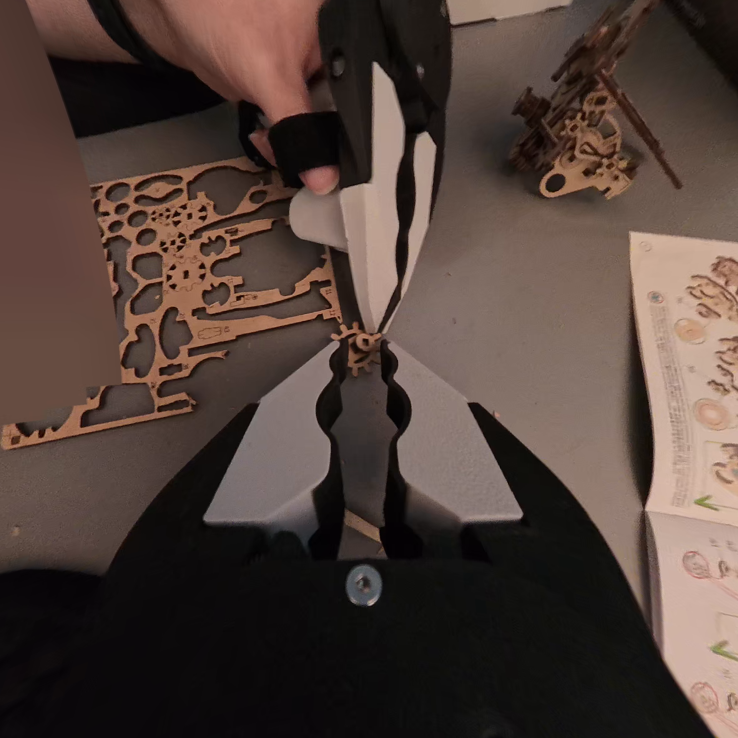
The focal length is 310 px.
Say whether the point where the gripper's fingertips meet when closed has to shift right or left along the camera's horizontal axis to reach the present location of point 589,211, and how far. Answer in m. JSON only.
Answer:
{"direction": "right", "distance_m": 0.135}

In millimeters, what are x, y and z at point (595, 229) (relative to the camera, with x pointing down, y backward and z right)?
(-83, -184, 134)

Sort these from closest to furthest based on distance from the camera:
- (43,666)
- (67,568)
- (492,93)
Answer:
(43,666), (67,568), (492,93)

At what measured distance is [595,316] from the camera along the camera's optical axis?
169mm

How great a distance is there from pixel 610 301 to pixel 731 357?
0.06 m

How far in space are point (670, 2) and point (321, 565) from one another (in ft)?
1.39

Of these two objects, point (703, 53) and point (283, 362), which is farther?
point (703, 53)

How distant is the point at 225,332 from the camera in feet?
0.56

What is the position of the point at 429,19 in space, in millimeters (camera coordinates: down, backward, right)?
(-153, -135, 27)

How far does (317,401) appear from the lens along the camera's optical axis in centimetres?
9.5

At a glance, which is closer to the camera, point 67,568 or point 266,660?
point 266,660

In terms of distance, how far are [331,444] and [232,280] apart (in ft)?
0.46

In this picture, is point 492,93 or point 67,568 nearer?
point 67,568

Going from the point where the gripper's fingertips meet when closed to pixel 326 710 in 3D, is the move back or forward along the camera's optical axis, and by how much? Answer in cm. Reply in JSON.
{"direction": "back", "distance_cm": 11.5}

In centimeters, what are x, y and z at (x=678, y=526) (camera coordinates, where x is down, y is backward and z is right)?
(6.9, -13.7, 13.7)

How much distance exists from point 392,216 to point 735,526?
0.20 m

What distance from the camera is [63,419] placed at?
0.17 metres

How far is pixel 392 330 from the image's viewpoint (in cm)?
17.2

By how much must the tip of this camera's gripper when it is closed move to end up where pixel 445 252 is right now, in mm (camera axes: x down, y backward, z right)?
(-56, -31, 47)

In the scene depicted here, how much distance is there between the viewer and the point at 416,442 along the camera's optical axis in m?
0.08

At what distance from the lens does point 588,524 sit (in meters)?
0.06

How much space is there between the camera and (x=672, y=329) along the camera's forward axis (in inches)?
6.37

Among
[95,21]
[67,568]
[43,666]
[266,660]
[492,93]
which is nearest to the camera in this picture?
[266,660]

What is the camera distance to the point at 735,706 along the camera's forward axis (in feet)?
0.39

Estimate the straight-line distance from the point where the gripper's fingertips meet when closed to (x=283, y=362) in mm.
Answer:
49

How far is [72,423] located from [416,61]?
23.6 cm

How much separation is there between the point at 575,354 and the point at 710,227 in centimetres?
11.7
